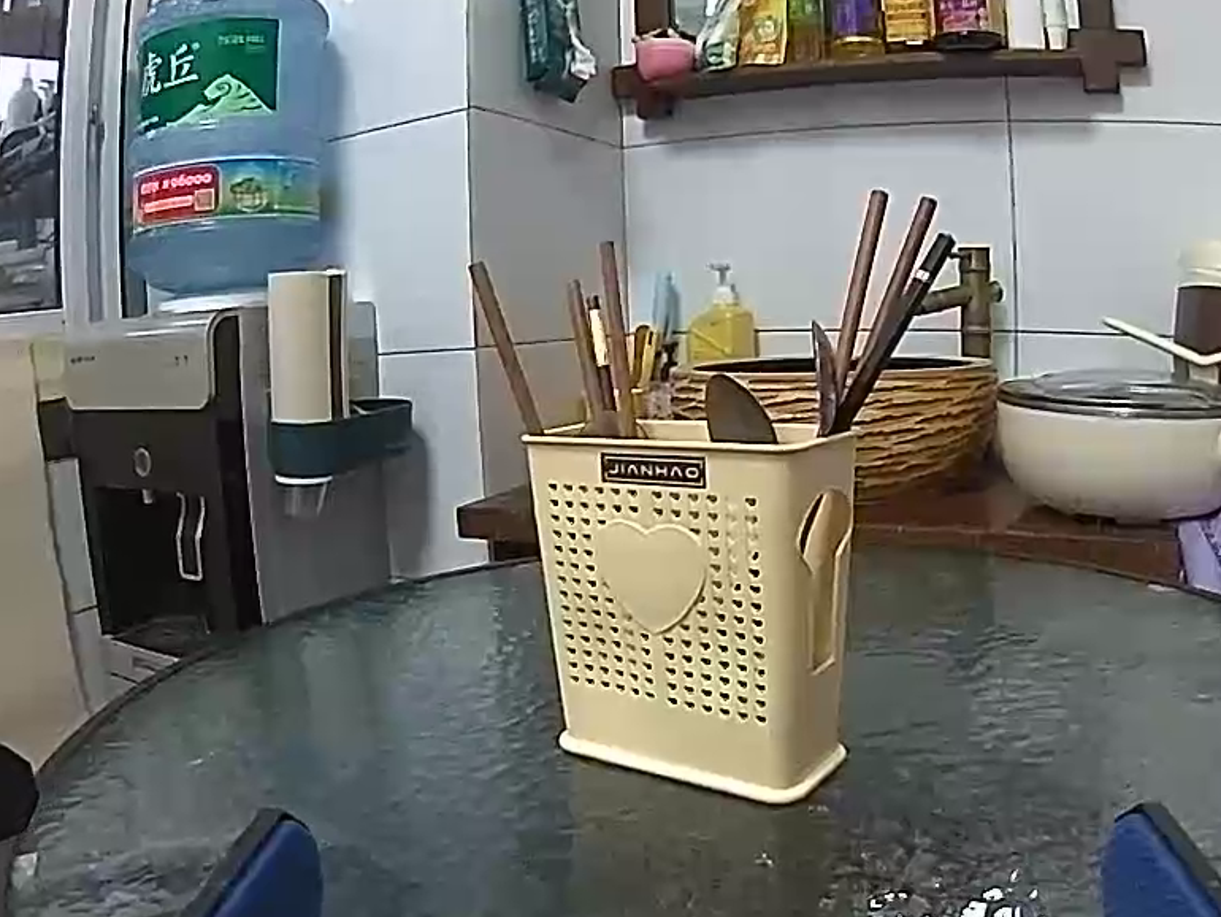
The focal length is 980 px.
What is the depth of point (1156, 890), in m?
0.10
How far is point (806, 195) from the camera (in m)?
1.38
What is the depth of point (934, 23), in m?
1.16
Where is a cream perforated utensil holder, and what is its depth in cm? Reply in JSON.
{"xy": [693, 560], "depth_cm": 41.0}
